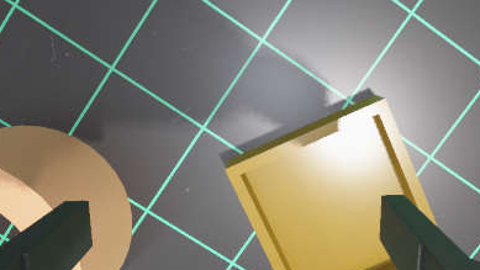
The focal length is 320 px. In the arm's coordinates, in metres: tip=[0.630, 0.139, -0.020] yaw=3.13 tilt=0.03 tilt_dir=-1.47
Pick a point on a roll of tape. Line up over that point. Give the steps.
Roll of tape: at (15, 189)
Where the gripper would land: (248, 163)
Gap right in the image ≈ -0.088 m
Gap up in the image ≈ 0.002 m
Image right, in the arm's axes = (cos(yaw), sin(yaw)) = (cos(3.13), sin(3.13)) = (-1.000, 0.012)
Image up, in the arm's axes = (-sin(yaw), cos(yaw)) = (-0.012, -1.000)
Move = gap right * image right + gap up * image up = -0.088 * (-1.000, 0.012) + 0.002 * (-0.012, -1.000) = (0.088, -0.003) m
Target = tip + move = (0.630, 0.139) + (0.088, -0.003) = (0.718, 0.136) m
Length of the move = sqrt(0.088^2 + (-0.003)^2) = 0.088 m
Lined up before the move (within 0.02 m)? 0.088 >= 0.02, so no
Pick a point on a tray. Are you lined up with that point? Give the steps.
Tray: at (328, 205)
Where the gripper would land: (248, 163)
Gap right in the image ≈ 0.043 m
Gap up in the image ≈ -0.028 m
Image right, in the arm's axes = (cos(yaw), sin(yaw)) = (cos(3.13), sin(3.13)) = (-1.000, 0.012)
Image up, in the arm's axes = (-sin(yaw), cos(yaw)) = (-0.012, -1.000)
Move = gap right * image right + gap up * image up = 0.043 * (-1.000, 0.012) + (-0.028) * (-0.012, -1.000) = (-0.043, 0.029) m
Target = tip + move = (0.630, 0.139) + (-0.043, 0.029) = (0.587, 0.168) m
Length of the move = sqrt((-0.043)^2 + 0.029^2) = 0.052 m
Lined up (within 0.02 m)? 0.052 >= 0.02, so no
